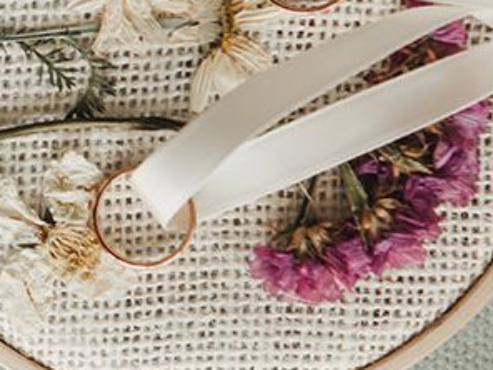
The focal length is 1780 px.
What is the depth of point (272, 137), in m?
0.317
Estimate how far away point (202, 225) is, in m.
0.331
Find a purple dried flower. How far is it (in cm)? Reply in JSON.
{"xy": [385, 197], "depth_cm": 32.6}
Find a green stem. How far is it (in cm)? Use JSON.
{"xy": [24, 130], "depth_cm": 33.0}
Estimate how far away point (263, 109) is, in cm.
31.3
